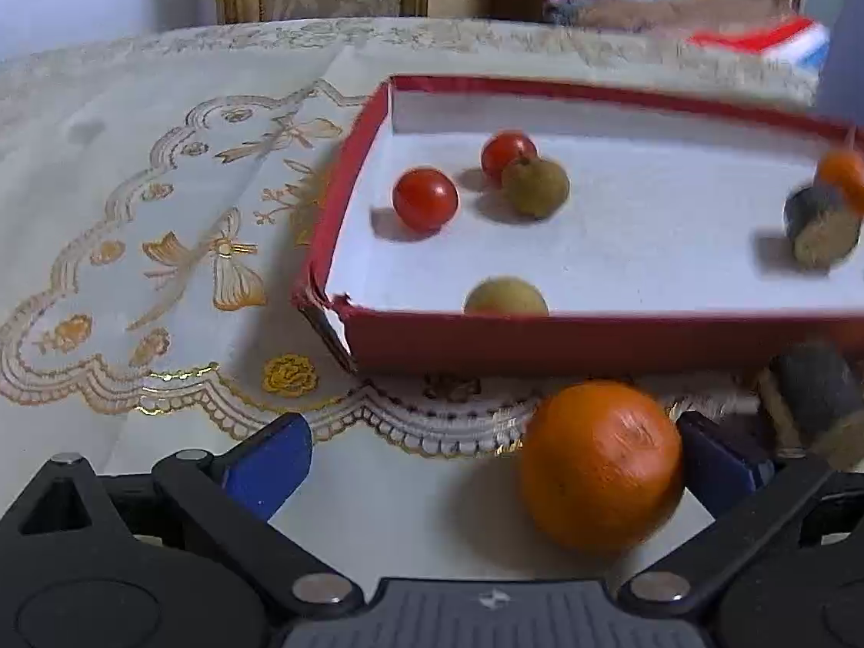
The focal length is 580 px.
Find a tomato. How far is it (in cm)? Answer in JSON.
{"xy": [422, 197], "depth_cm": 23.4}
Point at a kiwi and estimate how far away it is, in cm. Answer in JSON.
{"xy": [504, 294], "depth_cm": 17.8}
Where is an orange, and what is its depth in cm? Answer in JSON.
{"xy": [602, 450], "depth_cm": 11.6}
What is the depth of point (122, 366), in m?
0.17
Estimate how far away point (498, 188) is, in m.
0.28
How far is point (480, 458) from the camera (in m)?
0.16
